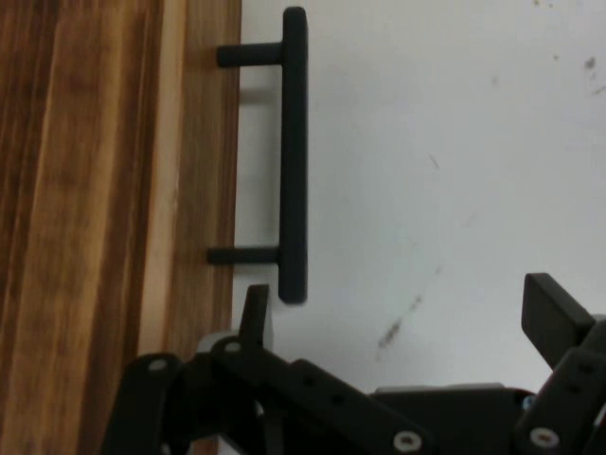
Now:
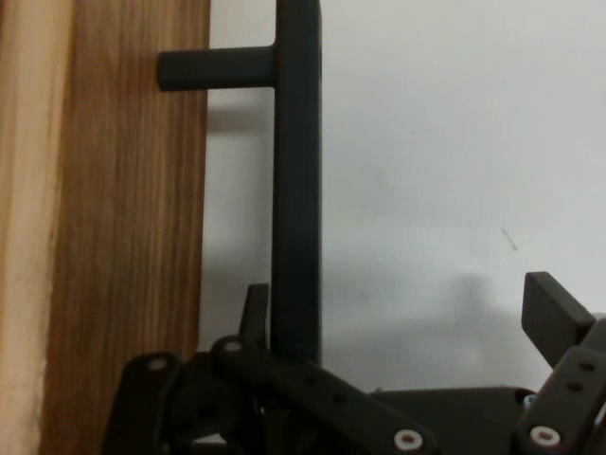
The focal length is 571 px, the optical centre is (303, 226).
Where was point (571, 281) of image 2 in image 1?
[468, 189]
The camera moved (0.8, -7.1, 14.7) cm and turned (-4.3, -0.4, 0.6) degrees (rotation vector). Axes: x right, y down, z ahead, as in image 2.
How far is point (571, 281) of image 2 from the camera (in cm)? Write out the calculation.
In image 1: (468, 189)
Lens distortion: small
With the camera's turn undone = (468, 189) rotated by (4.3, 0.4, -0.6) degrees = (473, 144)
Shift in y = 144 − 281 = -137 px
Pixels from centre = 144 − 226 = -82 px
Depth = (focal length × move down − pixels from centre × move ahead) ÷ shift = (571 × (-7.1) − (-82) × 14.7) ÷ (-137) = (-4054.1 − (-1205.4)) ÷ (-137) = -2848.7 ÷ (-137) = 20.8 cm
